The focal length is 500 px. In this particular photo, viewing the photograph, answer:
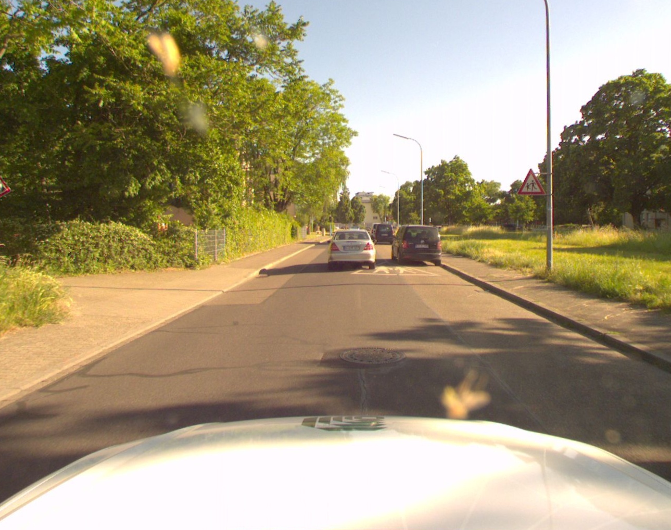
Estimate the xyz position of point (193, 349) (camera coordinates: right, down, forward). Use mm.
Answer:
(-1864, 1078, 6756)

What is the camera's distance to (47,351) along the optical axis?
676 cm

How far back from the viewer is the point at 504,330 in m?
7.77

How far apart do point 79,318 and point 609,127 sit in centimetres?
4997

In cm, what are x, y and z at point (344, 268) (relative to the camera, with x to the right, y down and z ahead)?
(31, 11, 1858)

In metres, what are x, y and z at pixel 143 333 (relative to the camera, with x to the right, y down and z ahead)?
(-3.02, 1.05, 8.05)

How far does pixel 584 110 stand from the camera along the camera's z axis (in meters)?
49.5

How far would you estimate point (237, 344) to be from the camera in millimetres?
6881

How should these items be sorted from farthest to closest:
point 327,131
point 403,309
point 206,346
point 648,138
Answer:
point 648,138
point 327,131
point 403,309
point 206,346

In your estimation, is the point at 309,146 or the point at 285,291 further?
the point at 309,146

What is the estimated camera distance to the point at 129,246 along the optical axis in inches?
636

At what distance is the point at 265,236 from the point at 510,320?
943 inches

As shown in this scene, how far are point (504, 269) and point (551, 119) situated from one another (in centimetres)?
537

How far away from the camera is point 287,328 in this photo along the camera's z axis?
7896 mm

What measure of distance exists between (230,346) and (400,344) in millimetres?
2284

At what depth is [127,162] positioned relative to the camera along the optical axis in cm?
1424

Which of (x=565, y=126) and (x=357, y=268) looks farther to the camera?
(x=565, y=126)

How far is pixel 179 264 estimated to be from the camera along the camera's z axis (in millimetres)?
17529

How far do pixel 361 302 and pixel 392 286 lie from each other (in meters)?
3.23

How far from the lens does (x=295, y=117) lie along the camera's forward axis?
1694cm

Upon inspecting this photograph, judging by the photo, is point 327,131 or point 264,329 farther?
point 327,131

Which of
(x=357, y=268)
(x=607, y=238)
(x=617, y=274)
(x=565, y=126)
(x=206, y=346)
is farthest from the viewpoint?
(x=565, y=126)

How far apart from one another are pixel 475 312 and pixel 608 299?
129 inches
